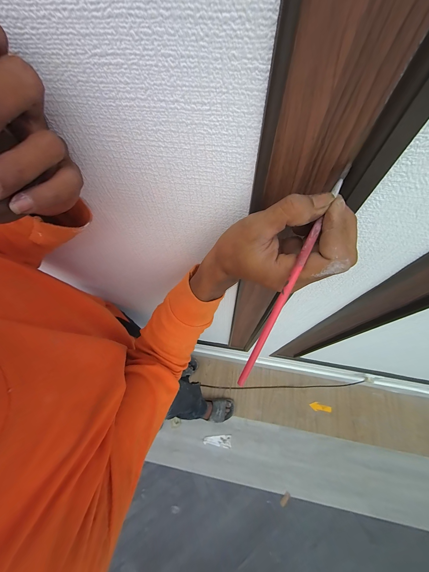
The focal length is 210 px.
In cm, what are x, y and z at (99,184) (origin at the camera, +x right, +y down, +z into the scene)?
(-12.4, -10.9, 22.8)

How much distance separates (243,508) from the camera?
1.08 metres

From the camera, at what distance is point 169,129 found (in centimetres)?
16.5

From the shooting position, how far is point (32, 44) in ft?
0.44

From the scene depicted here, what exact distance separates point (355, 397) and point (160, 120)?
1627 millimetres

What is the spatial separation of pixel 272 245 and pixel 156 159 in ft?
0.42

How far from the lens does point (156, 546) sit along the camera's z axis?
1.01 meters

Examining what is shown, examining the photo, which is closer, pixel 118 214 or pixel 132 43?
pixel 132 43

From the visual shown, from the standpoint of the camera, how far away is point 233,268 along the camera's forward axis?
0.707ft

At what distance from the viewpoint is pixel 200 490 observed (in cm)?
112.2

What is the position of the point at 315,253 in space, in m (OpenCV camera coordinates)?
(0.077, -0.025, 0.162)

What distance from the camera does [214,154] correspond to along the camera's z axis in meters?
0.18

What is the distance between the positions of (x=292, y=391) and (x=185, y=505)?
81.3 centimetres

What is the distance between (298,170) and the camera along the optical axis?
185 millimetres

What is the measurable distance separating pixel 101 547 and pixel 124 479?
0.05 meters

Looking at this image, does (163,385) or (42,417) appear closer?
(42,417)

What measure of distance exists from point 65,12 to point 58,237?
7.75 inches

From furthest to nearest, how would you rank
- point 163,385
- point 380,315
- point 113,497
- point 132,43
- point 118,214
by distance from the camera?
1. point 380,315
2. point 163,385
3. point 118,214
4. point 113,497
5. point 132,43

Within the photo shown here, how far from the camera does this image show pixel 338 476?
3.613 feet

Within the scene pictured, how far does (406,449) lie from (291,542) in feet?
2.47

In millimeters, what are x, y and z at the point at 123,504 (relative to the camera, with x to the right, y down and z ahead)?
(-89, 214, 208)

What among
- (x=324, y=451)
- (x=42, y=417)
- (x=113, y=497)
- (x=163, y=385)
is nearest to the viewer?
(x=42, y=417)

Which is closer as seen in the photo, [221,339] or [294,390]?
[221,339]
